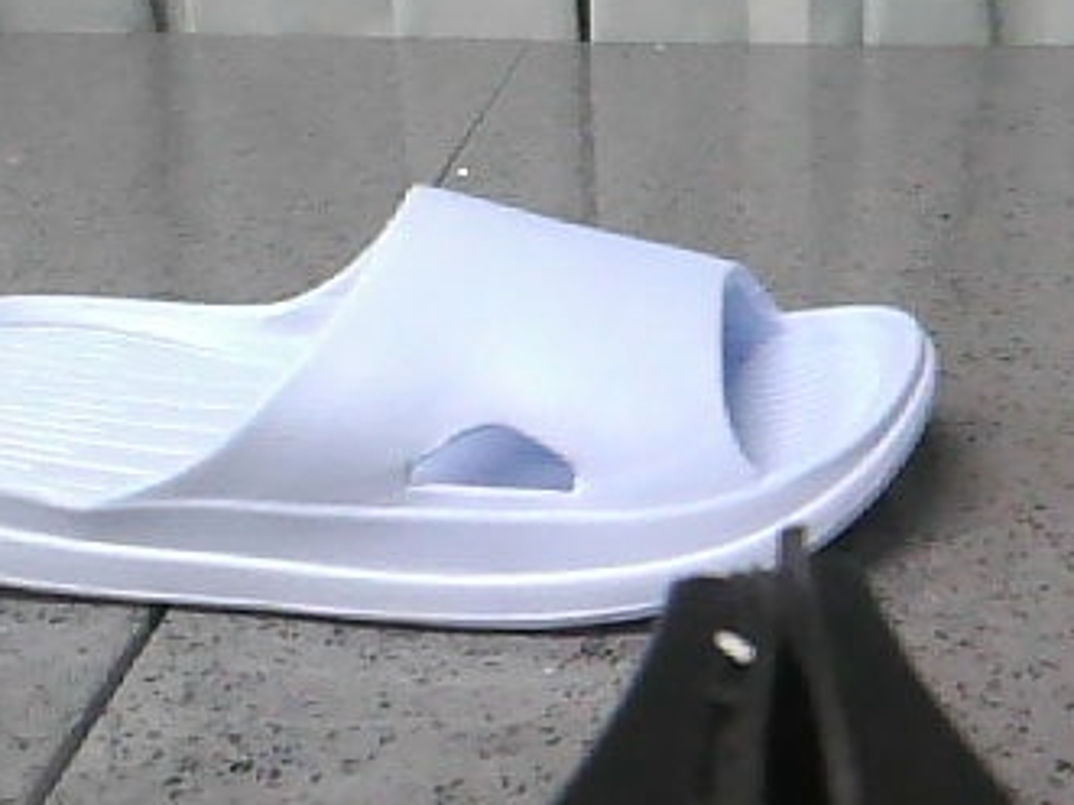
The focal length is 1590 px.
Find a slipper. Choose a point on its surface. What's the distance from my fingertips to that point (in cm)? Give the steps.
Where the fingertips would meet: pixel (780, 692), depth ≈ 11.7 cm
Slipper: pixel (524, 420), depth ≈ 30.4 cm
Ahead = object depth − fingertip depth = 30.4 − 11.7 = 18.7 cm
Right of the fingertips ≈ -4.4 cm
Down from the fingertips ≈ 0.0 cm
Total distance = √(ahead² + right² + down²) = √(18.7² + (-4.4)² + 0.0²) = 19.2 cm
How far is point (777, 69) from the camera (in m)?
0.702
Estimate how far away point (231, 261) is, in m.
0.488
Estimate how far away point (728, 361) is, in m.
0.349
